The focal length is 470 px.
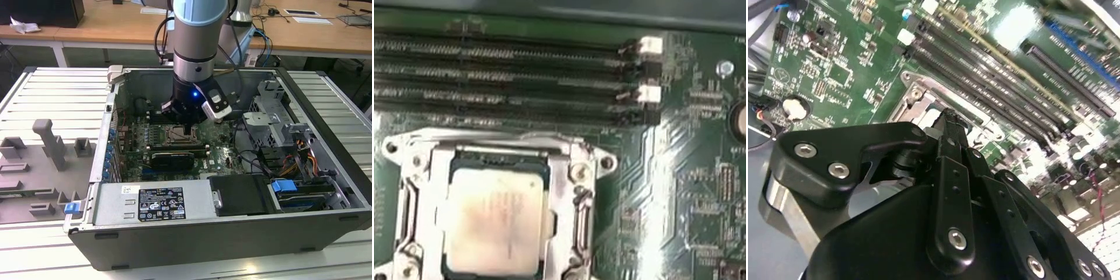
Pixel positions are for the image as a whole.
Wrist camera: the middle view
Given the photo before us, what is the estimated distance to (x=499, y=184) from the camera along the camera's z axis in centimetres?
19.3

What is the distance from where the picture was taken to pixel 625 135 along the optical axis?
21.2cm

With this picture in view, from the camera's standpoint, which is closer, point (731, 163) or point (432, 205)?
point (432, 205)

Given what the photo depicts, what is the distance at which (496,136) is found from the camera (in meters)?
0.200

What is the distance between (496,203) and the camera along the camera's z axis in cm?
19.2

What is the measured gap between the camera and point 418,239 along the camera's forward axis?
0.188 metres

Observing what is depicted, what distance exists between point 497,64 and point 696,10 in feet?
0.283

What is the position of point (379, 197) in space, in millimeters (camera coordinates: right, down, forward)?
(-78, 25, 192)

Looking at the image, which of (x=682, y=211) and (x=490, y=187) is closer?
(x=490, y=187)

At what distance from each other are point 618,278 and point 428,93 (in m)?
0.115

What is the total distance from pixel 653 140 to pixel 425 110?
10.2cm

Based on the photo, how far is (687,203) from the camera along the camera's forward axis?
8.45 inches

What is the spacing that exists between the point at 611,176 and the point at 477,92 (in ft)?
0.228

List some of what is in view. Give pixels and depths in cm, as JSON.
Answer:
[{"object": "cpu cover", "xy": [495, 150], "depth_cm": 19.9}]

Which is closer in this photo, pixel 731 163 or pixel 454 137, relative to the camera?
pixel 454 137

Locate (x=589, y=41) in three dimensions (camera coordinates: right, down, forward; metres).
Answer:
(0.013, -0.044, 0.209)

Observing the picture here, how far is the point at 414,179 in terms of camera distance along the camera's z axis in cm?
19.2

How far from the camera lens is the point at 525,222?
19.4cm
